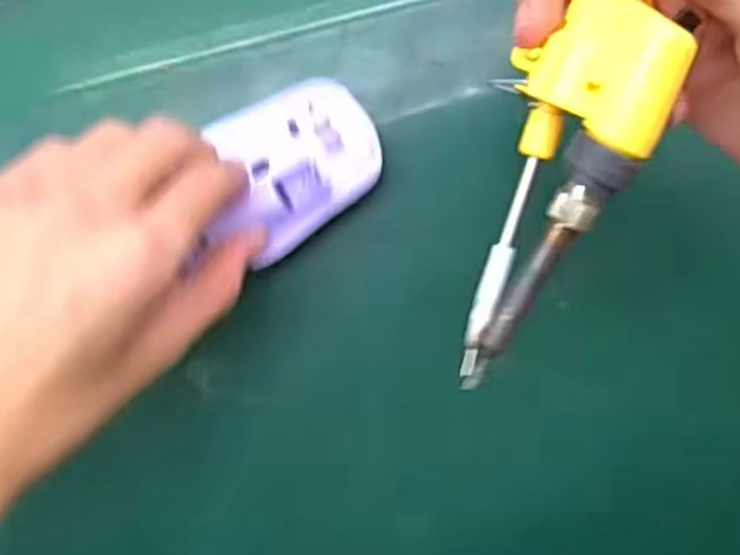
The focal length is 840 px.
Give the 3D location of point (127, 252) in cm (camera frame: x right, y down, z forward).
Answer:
(-7.3, -1.0, 28.4)

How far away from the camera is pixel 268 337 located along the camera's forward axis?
15.53 inches

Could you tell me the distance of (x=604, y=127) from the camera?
0.215 m

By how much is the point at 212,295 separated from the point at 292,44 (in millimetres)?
124

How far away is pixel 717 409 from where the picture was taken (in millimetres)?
397

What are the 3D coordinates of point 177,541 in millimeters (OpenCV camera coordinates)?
(-76, 108, 403)

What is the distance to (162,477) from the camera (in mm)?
402

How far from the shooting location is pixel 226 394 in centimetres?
39.8

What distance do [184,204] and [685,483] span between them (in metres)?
0.262

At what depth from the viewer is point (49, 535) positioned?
40.2 centimetres

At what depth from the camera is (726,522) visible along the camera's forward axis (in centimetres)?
39.3

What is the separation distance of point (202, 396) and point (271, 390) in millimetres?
29

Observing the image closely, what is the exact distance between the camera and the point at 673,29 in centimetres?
20.4

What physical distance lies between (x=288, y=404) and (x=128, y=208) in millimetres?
136

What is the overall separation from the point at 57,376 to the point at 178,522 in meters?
0.140

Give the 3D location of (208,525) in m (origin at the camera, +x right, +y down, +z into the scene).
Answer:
(-0.064, 0.102, 0.401)

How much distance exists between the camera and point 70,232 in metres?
0.290
